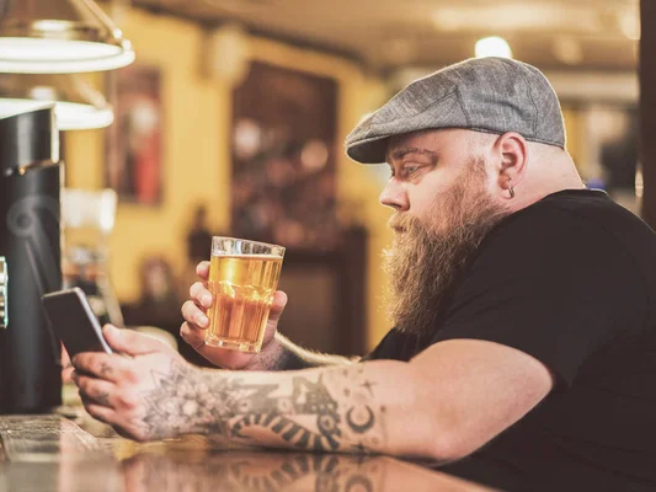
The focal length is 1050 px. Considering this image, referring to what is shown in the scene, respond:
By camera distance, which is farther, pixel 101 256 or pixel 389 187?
pixel 101 256

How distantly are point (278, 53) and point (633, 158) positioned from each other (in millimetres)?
4333

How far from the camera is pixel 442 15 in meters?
8.36

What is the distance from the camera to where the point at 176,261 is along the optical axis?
309 inches

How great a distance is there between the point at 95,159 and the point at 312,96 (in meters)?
2.90

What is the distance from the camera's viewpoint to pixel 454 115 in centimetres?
170

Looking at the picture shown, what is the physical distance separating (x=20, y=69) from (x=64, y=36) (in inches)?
7.4

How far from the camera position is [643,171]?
102 inches

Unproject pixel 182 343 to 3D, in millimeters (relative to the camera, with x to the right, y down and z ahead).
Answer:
(-928, 625, 6694)

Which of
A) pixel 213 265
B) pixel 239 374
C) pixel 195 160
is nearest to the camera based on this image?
pixel 239 374

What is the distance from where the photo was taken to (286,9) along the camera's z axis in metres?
8.00

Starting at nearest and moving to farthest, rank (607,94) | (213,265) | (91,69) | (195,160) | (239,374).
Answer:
(239,374)
(213,265)
(91,69)
(195,160)
(607,94)

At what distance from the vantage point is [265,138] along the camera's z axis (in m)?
8.84

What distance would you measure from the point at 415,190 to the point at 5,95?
97 cm

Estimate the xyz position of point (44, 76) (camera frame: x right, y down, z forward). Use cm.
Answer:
(-65, -39, 242)

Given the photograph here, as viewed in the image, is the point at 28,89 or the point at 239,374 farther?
the point at 28,89

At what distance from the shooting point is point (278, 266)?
1628 mm

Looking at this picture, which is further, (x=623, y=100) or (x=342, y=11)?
(x=623, y=100)

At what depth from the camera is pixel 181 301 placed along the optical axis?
24.9ft

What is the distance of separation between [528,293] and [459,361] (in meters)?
0.15

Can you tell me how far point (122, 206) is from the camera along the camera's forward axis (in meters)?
7.43

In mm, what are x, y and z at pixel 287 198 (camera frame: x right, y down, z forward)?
(-354, -413, 9118)

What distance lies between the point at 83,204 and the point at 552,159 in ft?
13.0
